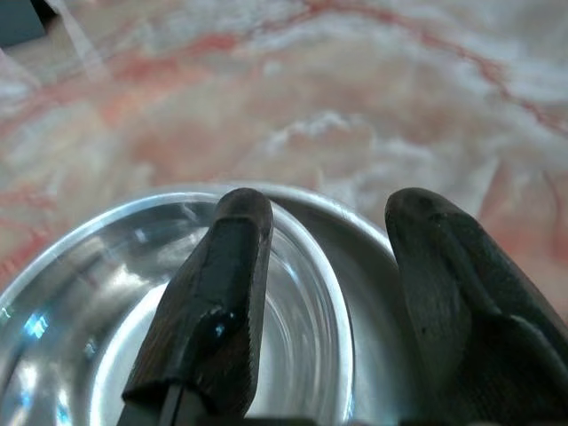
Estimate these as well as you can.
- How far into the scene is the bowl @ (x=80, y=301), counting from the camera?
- 14.9cm
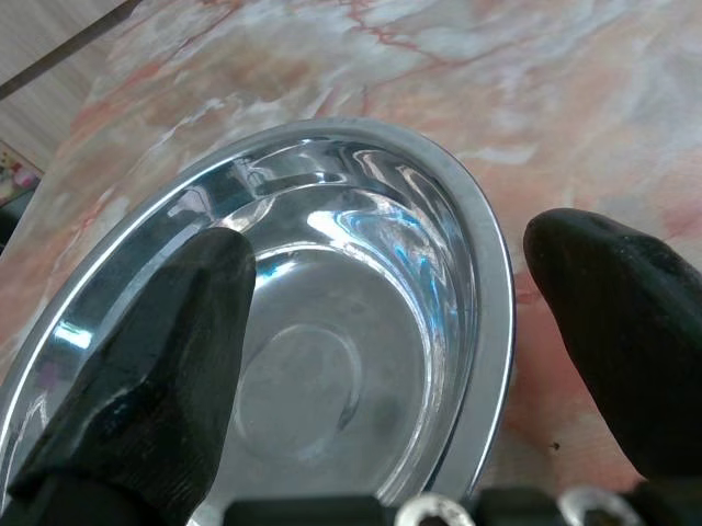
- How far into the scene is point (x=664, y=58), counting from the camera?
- 16.0cm
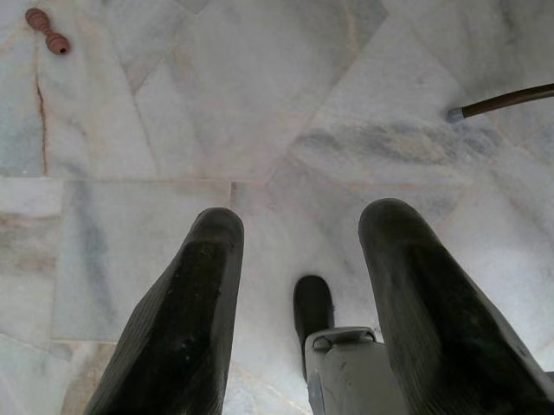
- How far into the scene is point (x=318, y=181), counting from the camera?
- 66.7cm
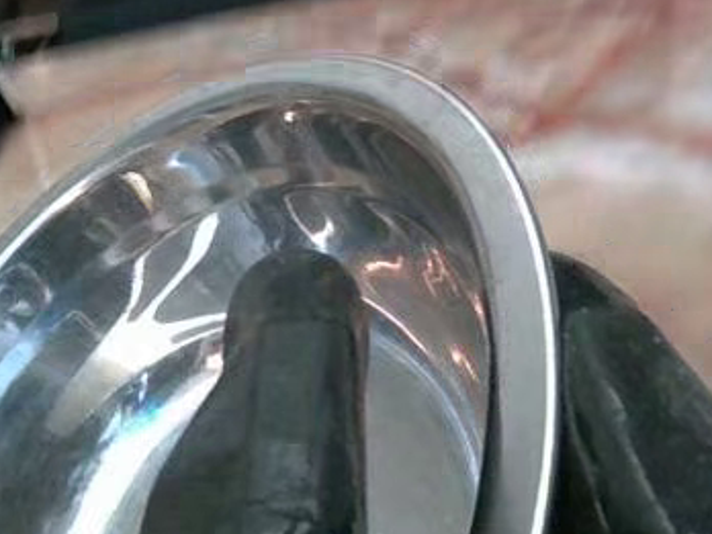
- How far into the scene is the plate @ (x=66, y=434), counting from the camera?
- 16.4cm
